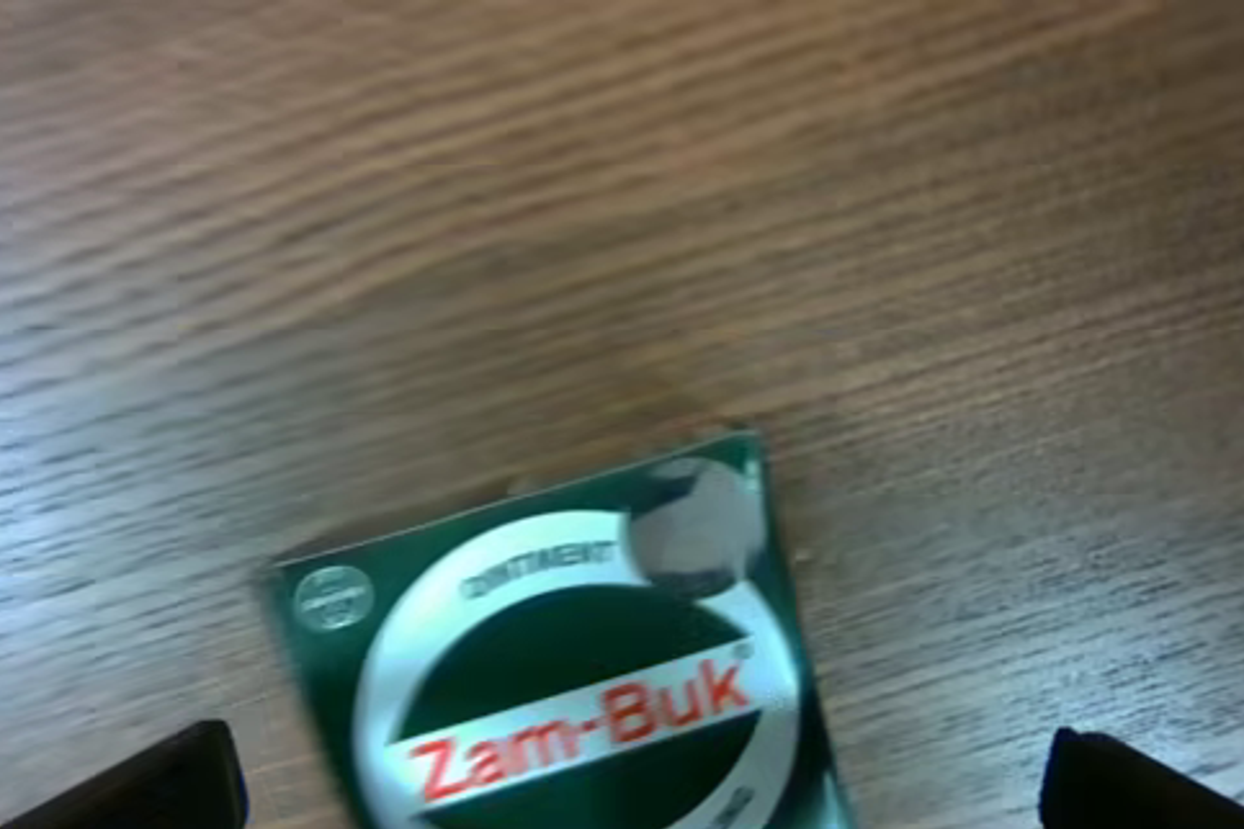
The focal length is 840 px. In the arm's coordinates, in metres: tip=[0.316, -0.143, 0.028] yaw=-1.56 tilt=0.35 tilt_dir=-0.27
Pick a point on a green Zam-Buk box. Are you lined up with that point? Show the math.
Green Zam-Buk box: at (557, 686)
Where the gripper would land: (653, 717)
Gap right in the picture: about -0.012 m
Gap up in the picture: about 0.004 m
Picture right, in the arm's axes = (cos(yaw), sin(yaw)) = (cos(-1.56), sin(-1.56)) = (0.011, -1.000)
Picture up, in the arm's axes = (-sin(yaw), cos(yaw)) = (1.000, 0.011)
Move = gap right * picture right + gap up * picture up = -0.012 * (0.011, -1.000) + 0.004 * (1.000, 0.011) = (0.004, 0.012) m
Goal = tip + move = (0.316, -0.143) + (0.004, 0.012) = (0.320, -0.131) m
Distance to move = sqrt(0.004^2 + 0.012^2) = 0.013 m
Lined up (within 0.02 m)? 0.013 < 0.02, so yes
